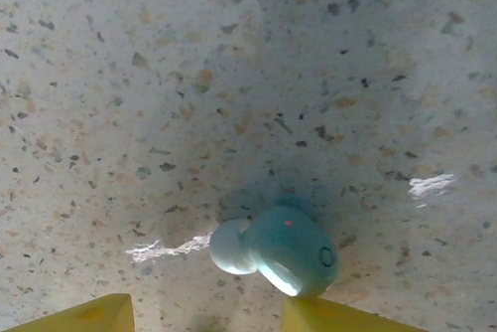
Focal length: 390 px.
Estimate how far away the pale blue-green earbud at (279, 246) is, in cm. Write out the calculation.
Real size ≈ 2.7 cm
Endpoints: (221, 225), (337, 268)
Size in the image = √((337 - 221)² + (268 - 225)²) = 124 px
Depth = focal length × real size / size in the image = 390 × 2.7 / 124 = 8.5 cm
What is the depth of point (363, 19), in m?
0.067
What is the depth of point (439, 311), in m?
0.091
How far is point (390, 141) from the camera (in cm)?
7.6
